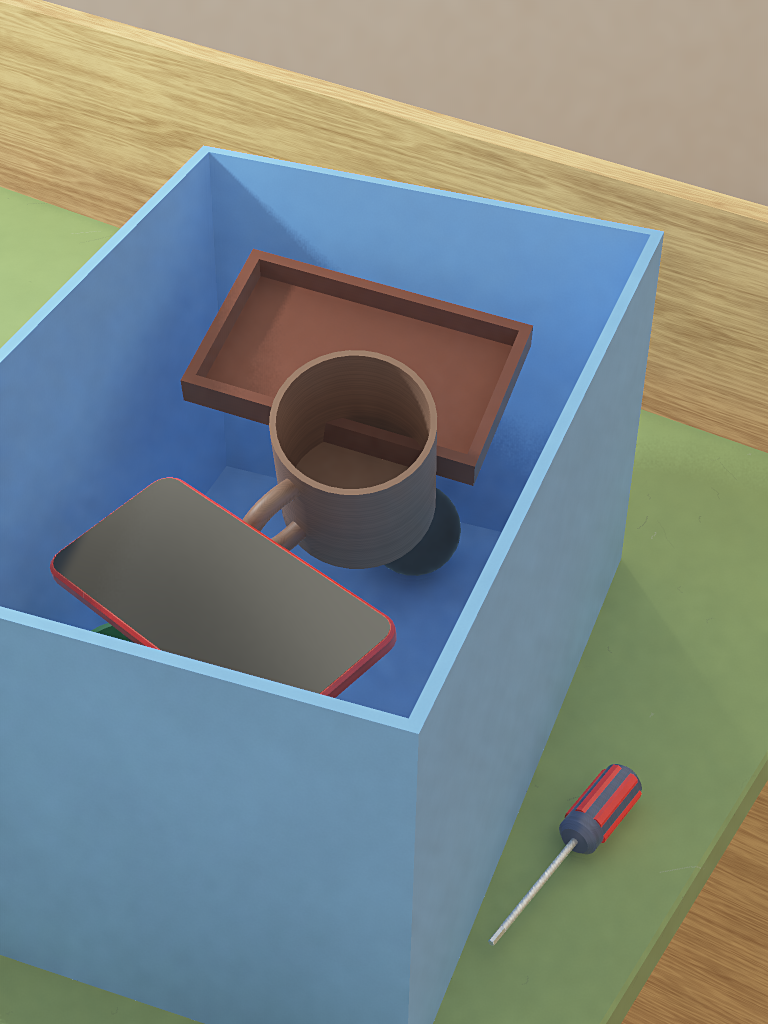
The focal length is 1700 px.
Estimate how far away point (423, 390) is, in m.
0.784
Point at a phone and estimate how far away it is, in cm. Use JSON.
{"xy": [221, 593], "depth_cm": 73.4}
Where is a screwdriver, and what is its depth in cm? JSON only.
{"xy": [587, 824], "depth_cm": 82.0}
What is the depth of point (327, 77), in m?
2.997
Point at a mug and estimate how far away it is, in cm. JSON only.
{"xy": [350, 513], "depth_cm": 77.6}
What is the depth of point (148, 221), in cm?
88.2
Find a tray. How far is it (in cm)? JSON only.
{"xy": [366, 315], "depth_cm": 89.8}
